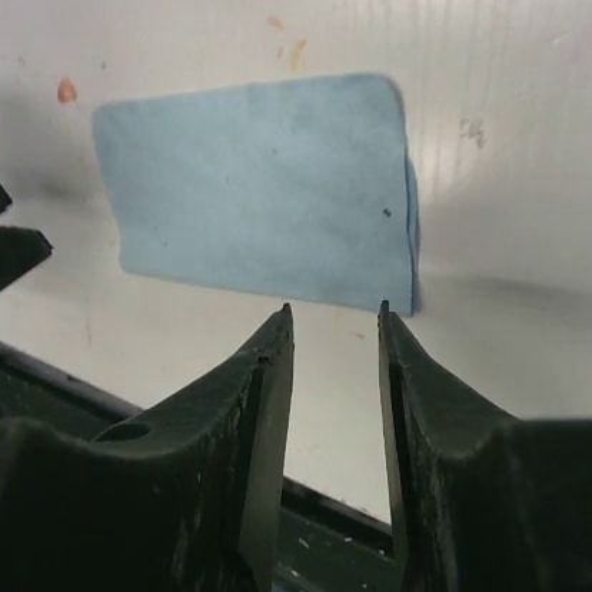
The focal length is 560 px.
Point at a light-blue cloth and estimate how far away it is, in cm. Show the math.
Pixel: (273, 190)
Edges: (246, 85), (268, 293)
Size in pixels = sqrt((268 - 246)^2 + (293 - 85)^2) = 209 px
Actual size ≈ 7.5 cm
Distance = focal length * actual size / size in pixels = 560 * 7.5 / 209 = 20.1 cm
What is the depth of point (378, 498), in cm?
22.3
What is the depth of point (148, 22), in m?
0.196
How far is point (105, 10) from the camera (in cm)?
20.4
